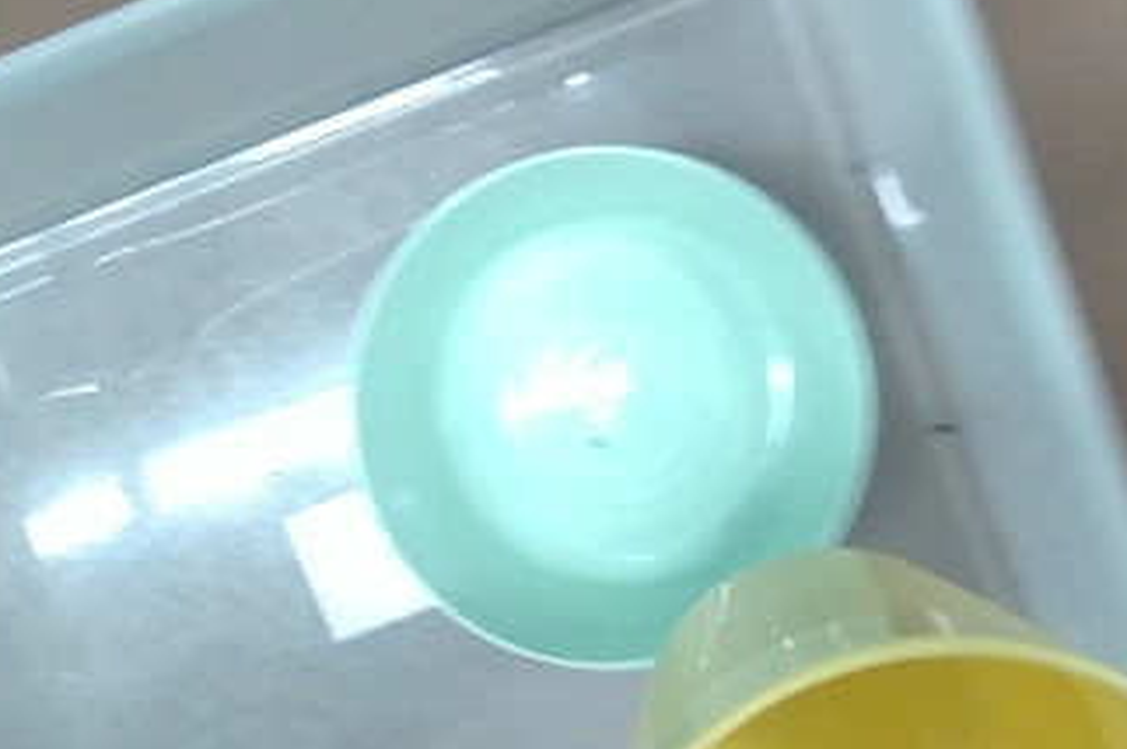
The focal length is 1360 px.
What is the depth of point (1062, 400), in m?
0.26
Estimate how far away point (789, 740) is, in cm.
21.3
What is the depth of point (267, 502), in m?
0.36
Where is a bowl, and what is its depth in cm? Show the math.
Position in the image: (614, 407)
Opposite edges: (387, 535), (822, 253)
Size in pixels = sqrt((822 - 387)**2 + (535 - 253)**2) = 518 px
Physical size ~ 13.1 cm
Depth = focal length * physical size / size in pixels = 1360 * 13.1 / 518 = 34.4 cm
